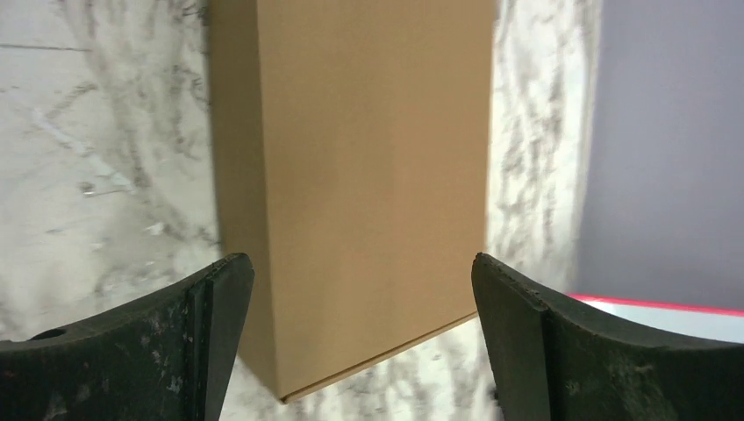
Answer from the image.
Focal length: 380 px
What is the remaining forward travel for the fingers to reach the cardboard at (349, 81)?
[A] 10.7 cm [B] 48.9 cm [C] 22.9 cm
A

How far is the cardboard at (349, 81) laterally from where the fingertips are in centimetres?
Left: 0.8 cm.

